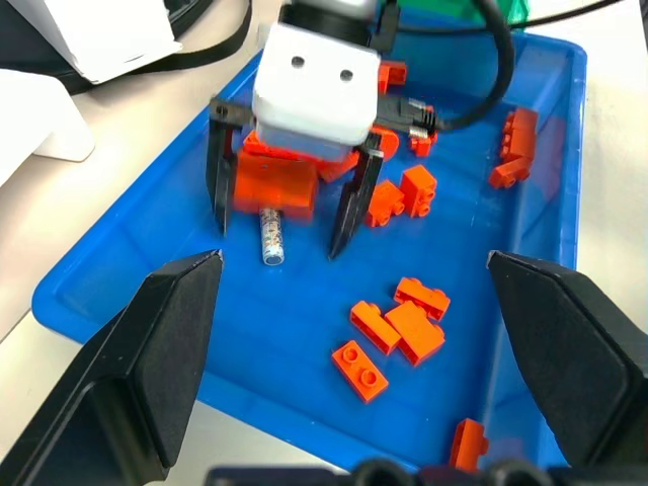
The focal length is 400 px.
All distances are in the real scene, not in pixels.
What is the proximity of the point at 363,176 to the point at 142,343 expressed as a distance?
0.177 m

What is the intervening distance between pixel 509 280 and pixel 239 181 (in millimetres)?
193

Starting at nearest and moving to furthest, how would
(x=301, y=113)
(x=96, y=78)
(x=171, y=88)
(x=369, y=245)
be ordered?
(x=301, y=113) < (x=369, y=245) < (x=96, y=78) < (x=171, y=88)

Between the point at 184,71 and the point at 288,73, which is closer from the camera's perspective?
the point at 288,73

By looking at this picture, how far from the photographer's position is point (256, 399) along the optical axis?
0.505ft

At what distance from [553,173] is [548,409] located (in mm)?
207

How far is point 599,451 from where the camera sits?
0.205 ft

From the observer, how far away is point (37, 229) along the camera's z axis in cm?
26.6

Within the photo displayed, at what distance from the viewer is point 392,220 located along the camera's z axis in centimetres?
27.2

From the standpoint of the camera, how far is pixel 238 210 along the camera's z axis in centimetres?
26.7

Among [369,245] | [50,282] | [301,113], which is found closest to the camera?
[301,113]

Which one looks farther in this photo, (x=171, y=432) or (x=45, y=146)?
(x=45, y=146)

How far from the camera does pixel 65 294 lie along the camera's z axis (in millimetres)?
183

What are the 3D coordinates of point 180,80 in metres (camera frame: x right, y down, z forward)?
(-0.132, -0.152, 0.369)

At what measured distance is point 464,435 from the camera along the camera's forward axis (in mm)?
182

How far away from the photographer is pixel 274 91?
141 millimetres

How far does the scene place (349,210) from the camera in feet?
0.765

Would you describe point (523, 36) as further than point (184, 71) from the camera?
No

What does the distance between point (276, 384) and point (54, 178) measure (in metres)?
0.230

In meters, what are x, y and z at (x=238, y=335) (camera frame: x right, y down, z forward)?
(-0.047, 0.052, 0.224)

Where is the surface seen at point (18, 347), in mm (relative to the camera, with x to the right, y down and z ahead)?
(-169, 58, 220)

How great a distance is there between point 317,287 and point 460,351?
8.8 centimetres

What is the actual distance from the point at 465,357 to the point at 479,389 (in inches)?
0.68
